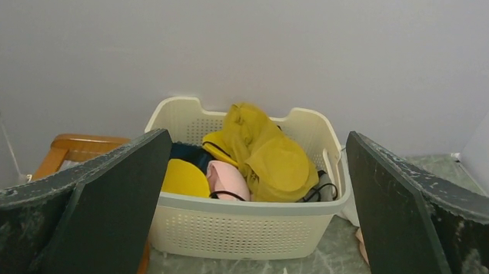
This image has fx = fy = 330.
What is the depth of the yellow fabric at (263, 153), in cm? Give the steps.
Real span ≈ 12.6 cm
Endpoints: (240, 172), (286, 136)
Span in the image = √((286 − 240)² + (172 − 136)²) = 58 px
Distance = focal length × real span / span in the image = 330 × 12.6 / 58 = 71.7 cm
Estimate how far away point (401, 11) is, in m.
0.69
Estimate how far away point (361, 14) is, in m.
0.68
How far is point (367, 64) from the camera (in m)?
0.76
